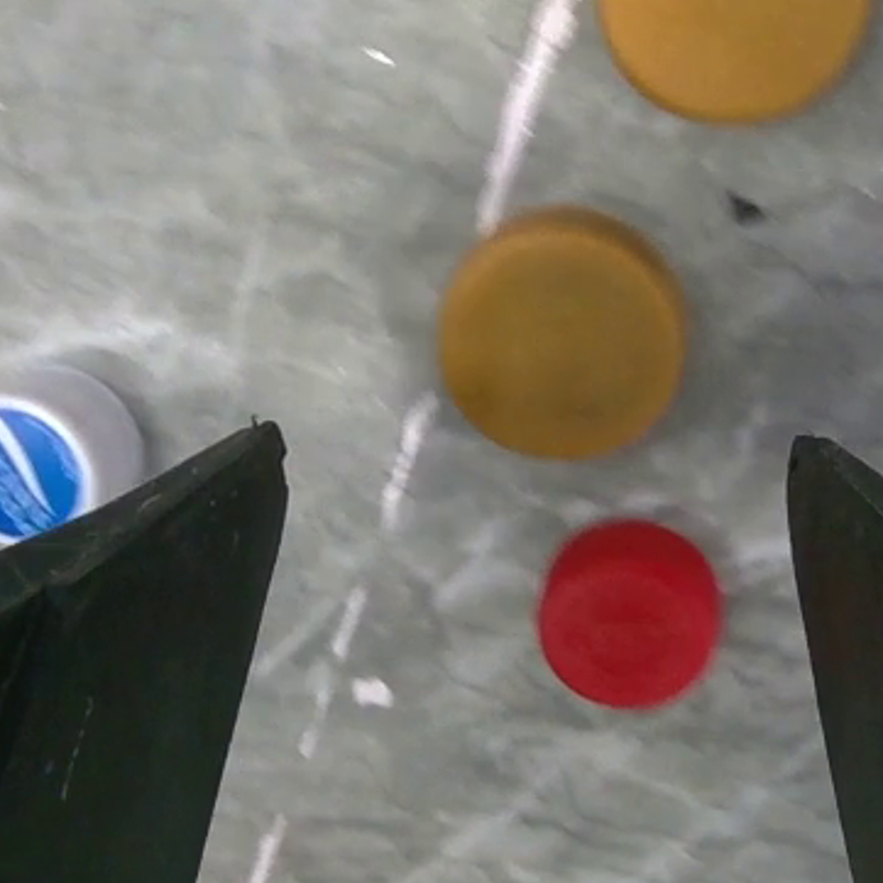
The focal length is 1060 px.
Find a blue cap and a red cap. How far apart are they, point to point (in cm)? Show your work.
Blue cap: pixel (25, 463), depth ≈ 17.9 cm
Red cap: pixel (629, 612), depth ≈ 18.2 cm
Difference in the image plane ≈ 10.6 cm
Depth difference = 18.2 - 17.9 = 0.3 cm
Distance = sqrt(difference in the image plane^2 + depth difference^2) = sqrt(10.6^2 + 0.3^2) = 10.6 cm
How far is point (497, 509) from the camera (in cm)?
18.9
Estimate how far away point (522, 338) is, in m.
0.168
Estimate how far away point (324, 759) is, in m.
0.209
